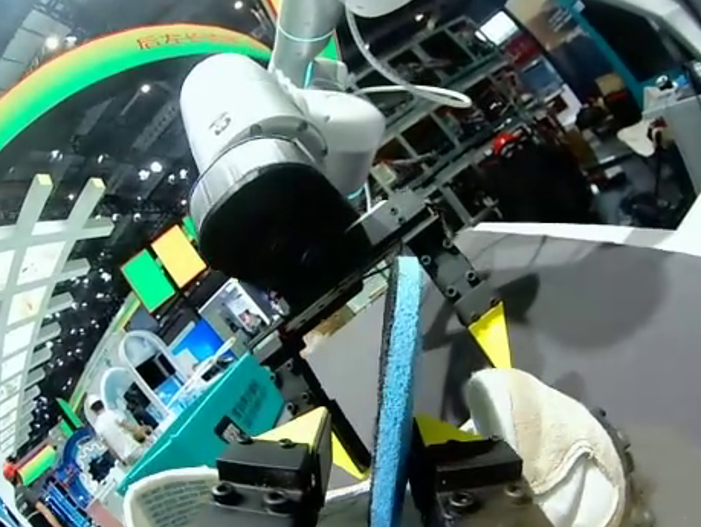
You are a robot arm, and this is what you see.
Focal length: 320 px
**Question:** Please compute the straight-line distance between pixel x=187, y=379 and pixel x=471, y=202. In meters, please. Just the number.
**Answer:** 5.94

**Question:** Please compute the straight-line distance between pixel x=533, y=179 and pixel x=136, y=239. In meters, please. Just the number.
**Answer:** 7.95

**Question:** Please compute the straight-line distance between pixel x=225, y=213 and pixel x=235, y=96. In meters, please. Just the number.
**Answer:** 0.15

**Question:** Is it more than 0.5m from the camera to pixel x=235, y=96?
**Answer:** nope

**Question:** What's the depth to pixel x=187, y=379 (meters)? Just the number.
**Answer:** 5.54

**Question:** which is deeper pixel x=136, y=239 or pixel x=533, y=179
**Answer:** pixel x=136, y=239

